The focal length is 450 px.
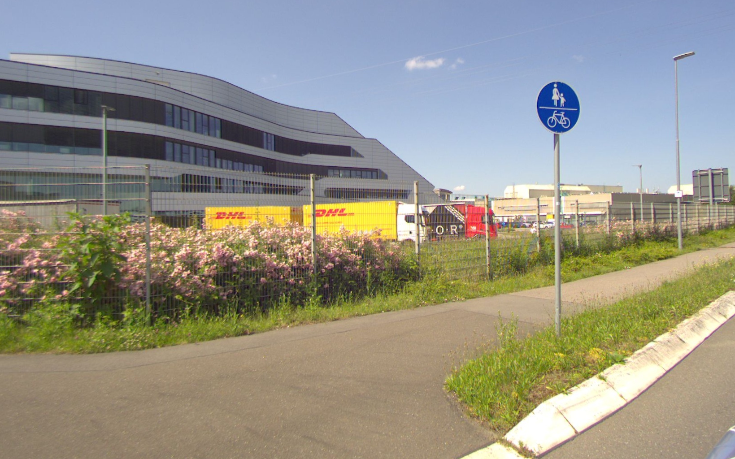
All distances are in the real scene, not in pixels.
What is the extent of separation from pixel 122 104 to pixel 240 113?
18.3 meters

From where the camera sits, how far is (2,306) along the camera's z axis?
5991 mm

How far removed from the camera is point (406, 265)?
341 inches

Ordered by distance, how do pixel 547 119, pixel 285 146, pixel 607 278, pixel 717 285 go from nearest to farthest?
1. pixel 547 119
2. pixel 717 285
3. pixel 607 278
4. pixel 285 146

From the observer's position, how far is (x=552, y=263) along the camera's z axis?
11.2m

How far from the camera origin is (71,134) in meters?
47.9

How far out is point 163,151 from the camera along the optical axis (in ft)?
176

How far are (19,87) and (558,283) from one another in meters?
54.9

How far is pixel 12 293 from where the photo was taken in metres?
6.00

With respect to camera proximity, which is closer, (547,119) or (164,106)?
(547,119)

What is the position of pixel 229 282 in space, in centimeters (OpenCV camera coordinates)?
(-198, 73, 655)

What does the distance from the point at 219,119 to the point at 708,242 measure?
58163 millimetres

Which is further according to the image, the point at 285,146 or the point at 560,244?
the point at 285,146

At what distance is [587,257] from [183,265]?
39.1ft

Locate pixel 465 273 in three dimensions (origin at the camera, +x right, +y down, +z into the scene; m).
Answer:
(2.25, 0.97, 10.19)

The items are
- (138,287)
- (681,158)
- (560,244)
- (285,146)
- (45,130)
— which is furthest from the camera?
(285,146)

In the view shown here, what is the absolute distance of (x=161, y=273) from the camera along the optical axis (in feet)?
19.8

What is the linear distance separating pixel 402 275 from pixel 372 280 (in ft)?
2.02

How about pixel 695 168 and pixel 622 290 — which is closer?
pixel 622 290

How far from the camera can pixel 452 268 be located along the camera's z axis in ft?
33.1

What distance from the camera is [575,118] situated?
4.98m

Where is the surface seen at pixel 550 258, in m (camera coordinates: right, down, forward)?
(5.27, 0.80, 12.67)

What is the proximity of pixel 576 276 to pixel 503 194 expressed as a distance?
2.72m
